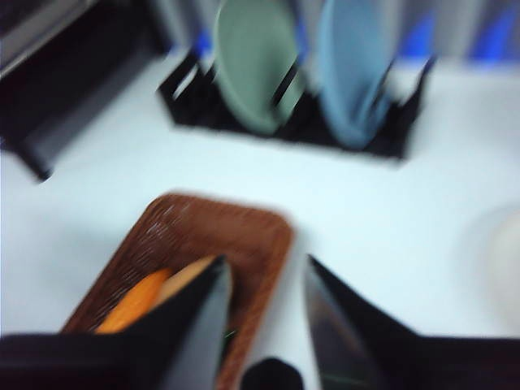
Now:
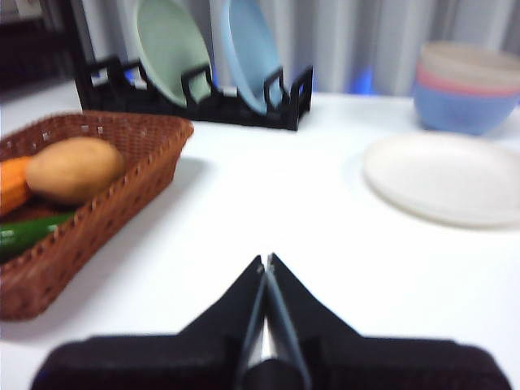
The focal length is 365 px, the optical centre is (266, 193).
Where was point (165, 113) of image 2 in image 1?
[253, 137]
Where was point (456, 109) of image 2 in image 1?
out of view
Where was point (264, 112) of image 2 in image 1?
[366, 142]
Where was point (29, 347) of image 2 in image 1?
out of view
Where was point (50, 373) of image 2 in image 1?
on the gripper
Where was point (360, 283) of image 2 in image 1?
out of view
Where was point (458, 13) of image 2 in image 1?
out of view
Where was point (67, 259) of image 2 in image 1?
out of view
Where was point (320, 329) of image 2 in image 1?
on the gripper
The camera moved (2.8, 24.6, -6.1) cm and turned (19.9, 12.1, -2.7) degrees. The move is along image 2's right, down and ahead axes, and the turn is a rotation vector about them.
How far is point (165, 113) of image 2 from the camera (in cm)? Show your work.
Same point in image 1: (253, 137)
Lens distortion: small
Without the rotation = (253, 137) rotated by (-19.9, -12.1, 2.7) degrees = (173, 263)
Shift in y = 263 - 113 = 150 px
Pixels from centre = 263 - 193 = 70 px
Depth = (focal length * move down - pixels from centre * move ahead) / shift = (365 * 24.6 - 70 * (-6.1)) / 150 = (8979 - (-427)) / 150 = 9406 / 150 = 62.7 cm
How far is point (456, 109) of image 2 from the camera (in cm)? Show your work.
Same point in image 1: out of view, so can't triangulate
Depth ~ 50.4 cm
